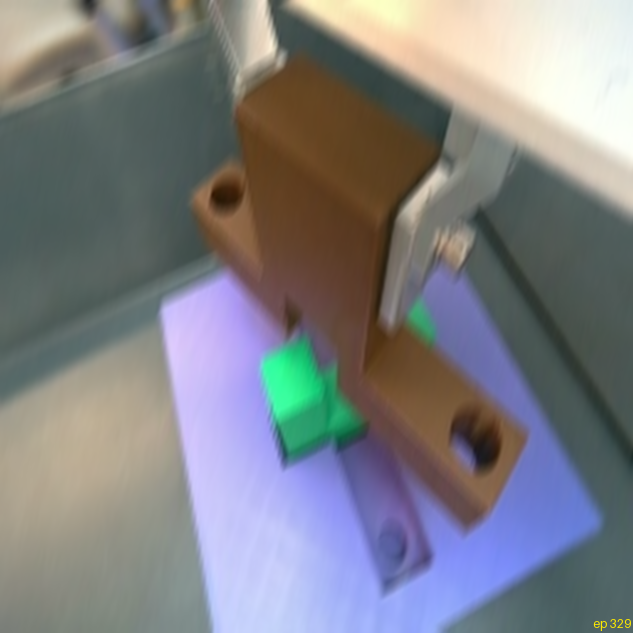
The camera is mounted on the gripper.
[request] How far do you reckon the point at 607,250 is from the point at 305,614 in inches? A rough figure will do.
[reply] 12 inches
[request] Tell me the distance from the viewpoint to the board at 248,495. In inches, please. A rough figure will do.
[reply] 10 inches
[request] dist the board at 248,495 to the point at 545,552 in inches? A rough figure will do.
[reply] 7 inches
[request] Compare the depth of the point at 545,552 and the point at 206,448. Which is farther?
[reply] the point at 206,448
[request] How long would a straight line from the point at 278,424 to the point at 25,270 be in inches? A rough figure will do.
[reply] 10 inches
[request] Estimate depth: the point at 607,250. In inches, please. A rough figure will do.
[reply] 12 inches
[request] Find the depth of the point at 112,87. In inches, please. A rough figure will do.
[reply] 11 inches
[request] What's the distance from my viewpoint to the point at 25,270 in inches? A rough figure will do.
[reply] 13 inches
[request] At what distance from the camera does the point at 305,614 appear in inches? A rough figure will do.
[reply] 9 inches
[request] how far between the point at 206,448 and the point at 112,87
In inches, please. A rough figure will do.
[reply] 8 inches
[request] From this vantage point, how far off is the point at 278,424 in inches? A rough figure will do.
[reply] 8 inches
